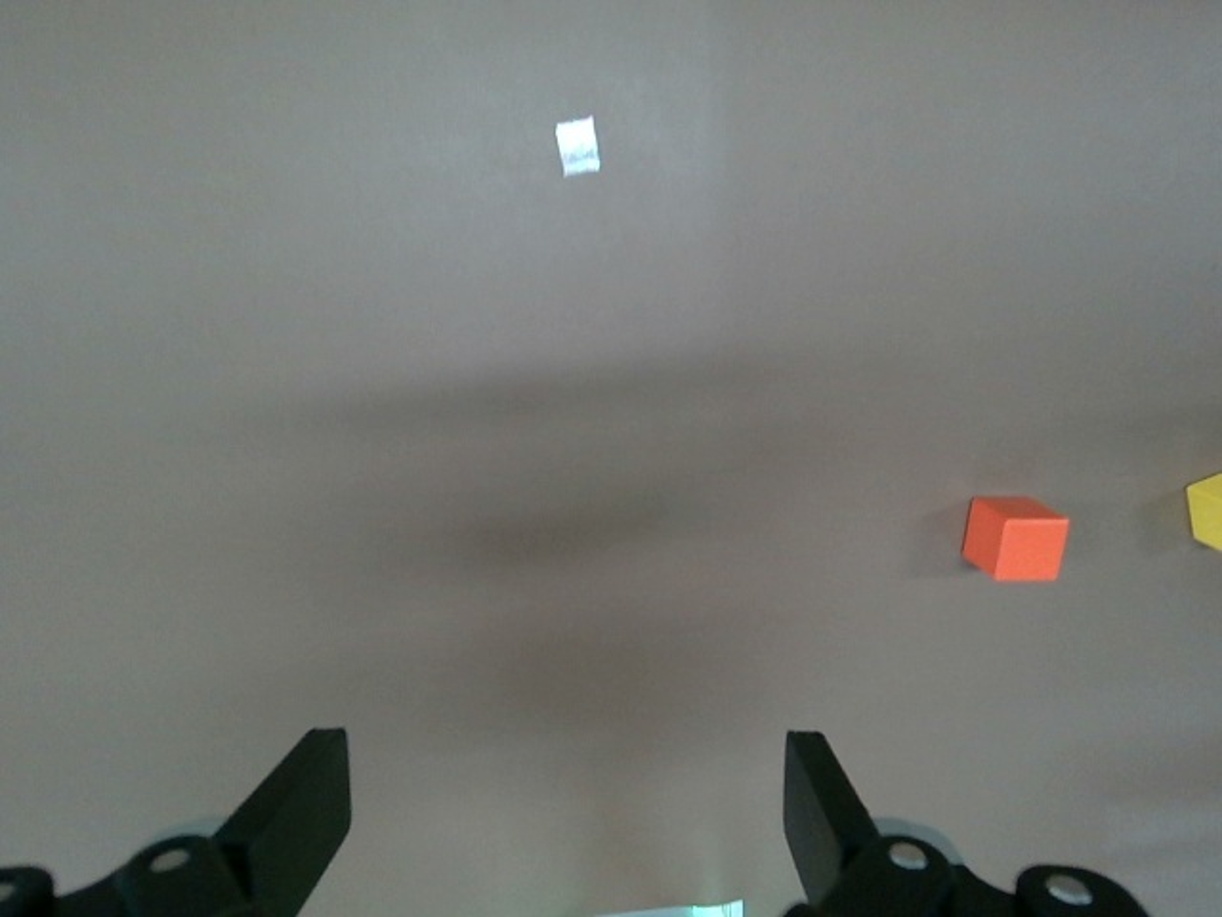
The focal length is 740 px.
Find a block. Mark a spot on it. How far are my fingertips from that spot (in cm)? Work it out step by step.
Where the fingertips would meet: at (570, 746), depth ≈ 16.4 cm
Block: at (1016, 535), depth ≈ 53.7 cm
Ahead = object depth - fingertip depth = 53.7 - 16.4 = 37.3 cm
Right of the fingertips ≈ 30.2 cm
Down from the fingertips ≈ -1.2 cm
Total distance = sqrt(ahead^2 + right^2 + down^2) = sqrt(37.3^2 + 30.2^2 + (-1.2)^2) = 48.0 cm
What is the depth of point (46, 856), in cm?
59.5
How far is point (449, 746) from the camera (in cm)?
59.8
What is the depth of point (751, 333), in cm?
52.2
